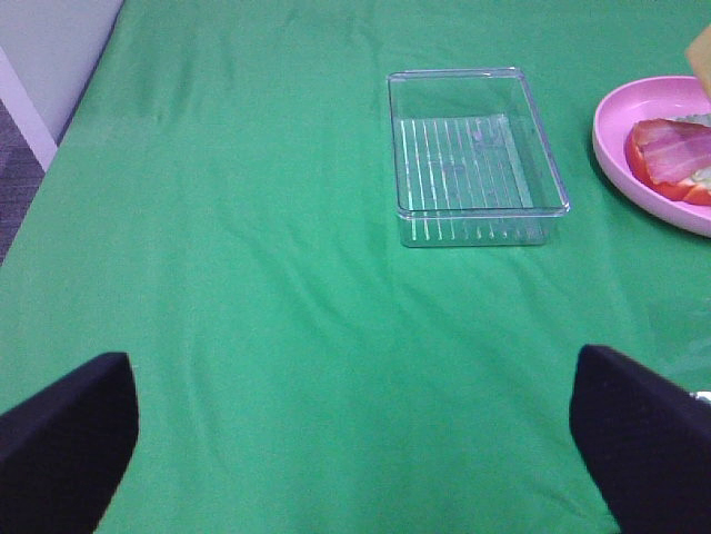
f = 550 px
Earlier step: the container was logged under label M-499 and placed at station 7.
Operator: does pixel (332, 425) sit closer to the lens than pixel (50, 506) does
Write 1 for yes and 0 for no.
Robot: 0
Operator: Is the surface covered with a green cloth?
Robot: Yes, it is.
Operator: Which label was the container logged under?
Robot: M-499
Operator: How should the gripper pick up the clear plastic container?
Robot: Grip it gently by a side wall or the rim so the thin plastic doesn't crack or bend.
Operator: Is the tray at (472, 156) located more distant from the camera compared to pixel (106, 258)? Write 1 for yes and 0 for no.
Robot: 1
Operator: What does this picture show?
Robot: A clear, empty plastic container sits on a green cloth, with a pink dish of food at the right and dark gripper fingers at the lower corners.
